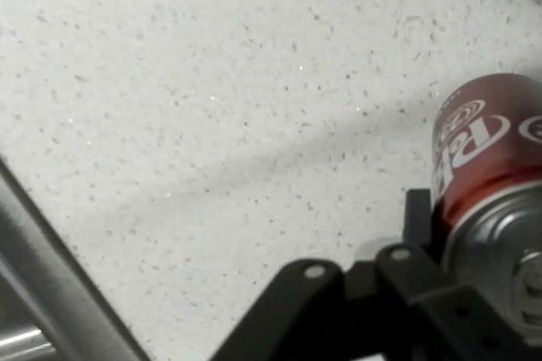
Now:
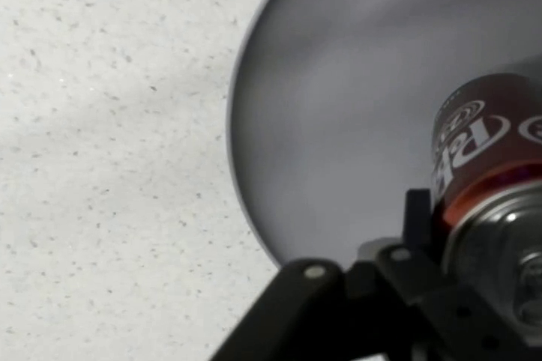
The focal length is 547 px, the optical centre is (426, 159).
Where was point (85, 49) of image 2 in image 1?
out of view
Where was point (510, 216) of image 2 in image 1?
moved
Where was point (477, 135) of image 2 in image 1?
moved
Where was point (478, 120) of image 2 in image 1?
moved
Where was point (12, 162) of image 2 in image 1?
out of view
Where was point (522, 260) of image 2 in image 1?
moved
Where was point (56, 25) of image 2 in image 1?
out of view
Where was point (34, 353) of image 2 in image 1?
[73, 60]
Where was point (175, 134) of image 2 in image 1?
out of view
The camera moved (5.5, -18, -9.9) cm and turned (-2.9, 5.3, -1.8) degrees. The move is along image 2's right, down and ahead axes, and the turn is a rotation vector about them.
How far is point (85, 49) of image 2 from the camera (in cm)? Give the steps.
In image 1: out of view, so can't triangulate
Estimated depth ~ 25.1 cm
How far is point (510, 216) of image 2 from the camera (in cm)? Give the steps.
In image 1: it moved, so can't triangulate
Estimated depth ~ 14.1 cm
